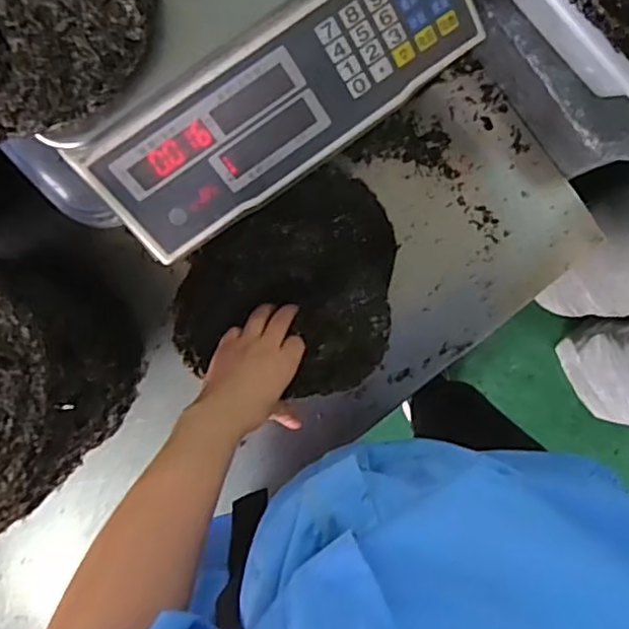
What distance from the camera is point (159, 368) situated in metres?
0.754

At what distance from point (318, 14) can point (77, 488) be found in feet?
1.862

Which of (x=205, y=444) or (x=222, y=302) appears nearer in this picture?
(x=205, y=444)

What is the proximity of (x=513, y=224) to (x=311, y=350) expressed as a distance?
27.5 cm

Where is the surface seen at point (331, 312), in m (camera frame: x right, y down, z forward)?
(0.020, -0.005, 0.706)

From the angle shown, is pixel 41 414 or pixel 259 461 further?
pixel 259 461

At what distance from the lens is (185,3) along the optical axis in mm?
441

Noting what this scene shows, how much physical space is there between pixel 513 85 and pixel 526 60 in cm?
5.6

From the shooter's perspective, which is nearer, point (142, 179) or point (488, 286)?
point (142, 179)

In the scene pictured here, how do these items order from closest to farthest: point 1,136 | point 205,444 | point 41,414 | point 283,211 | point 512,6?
point 1,136 < point 41,414 < point 205,444 < point 512,6 < point 283,211

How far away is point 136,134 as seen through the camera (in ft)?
1.535

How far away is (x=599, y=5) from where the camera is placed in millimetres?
401

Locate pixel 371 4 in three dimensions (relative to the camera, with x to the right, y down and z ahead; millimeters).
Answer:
(44, -238, 461)

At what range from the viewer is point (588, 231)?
72.6 cm

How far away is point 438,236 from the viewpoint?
0.725 m

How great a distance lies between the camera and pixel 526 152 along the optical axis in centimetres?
71.4

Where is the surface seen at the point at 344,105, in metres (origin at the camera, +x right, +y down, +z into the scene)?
(0.025, -0.171, 0.500)

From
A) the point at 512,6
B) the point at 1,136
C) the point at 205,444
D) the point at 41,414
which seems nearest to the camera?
the point at 1,136

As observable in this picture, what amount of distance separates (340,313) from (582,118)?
33.1cm

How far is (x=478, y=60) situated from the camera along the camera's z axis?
69.7 centimetres

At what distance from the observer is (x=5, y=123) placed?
16.85 inches

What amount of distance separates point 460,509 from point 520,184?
49.4 cm

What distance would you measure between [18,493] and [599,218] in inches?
29.06
